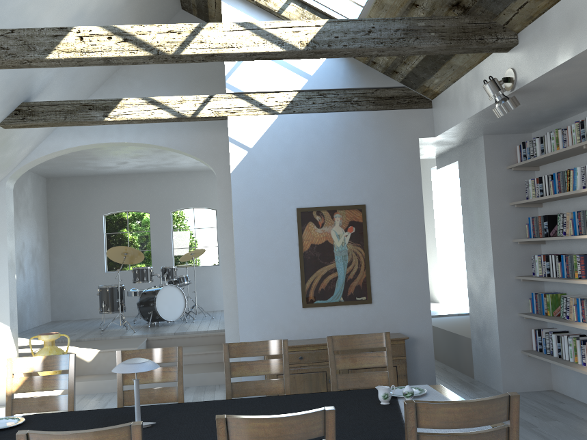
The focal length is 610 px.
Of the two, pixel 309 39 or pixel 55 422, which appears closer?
pixel 55 422

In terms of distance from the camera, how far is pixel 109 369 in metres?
8.00

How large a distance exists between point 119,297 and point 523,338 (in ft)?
20.1

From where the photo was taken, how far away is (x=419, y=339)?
6428mm

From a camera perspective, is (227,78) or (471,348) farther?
(471,348)

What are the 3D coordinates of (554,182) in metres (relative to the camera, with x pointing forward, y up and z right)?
(5.93, 0.37, 2.52)

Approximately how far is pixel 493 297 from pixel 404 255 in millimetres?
1094

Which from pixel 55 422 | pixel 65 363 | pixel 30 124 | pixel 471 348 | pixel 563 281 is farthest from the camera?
pixel 471 348

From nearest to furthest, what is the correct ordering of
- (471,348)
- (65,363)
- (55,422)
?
(55,422), (65,363), (471,348)

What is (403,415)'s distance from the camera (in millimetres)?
3175

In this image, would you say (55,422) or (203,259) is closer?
(55,422)

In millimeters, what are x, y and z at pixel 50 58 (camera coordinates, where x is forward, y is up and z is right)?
(4283, 1155, -1733)

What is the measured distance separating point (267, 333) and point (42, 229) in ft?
24.5

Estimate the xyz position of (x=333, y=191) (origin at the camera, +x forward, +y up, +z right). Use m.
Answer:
(6.43, 0.30, 0.43)

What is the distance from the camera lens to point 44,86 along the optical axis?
6284 millimetres

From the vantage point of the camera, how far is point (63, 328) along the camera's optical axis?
34.7 feet

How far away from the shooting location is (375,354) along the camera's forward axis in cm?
439

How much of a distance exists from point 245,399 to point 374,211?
323 centimetres

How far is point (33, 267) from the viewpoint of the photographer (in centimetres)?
1130

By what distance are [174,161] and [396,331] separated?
630cm

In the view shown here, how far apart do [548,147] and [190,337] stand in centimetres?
562

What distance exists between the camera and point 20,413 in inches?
160

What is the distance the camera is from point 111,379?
7.57 metres
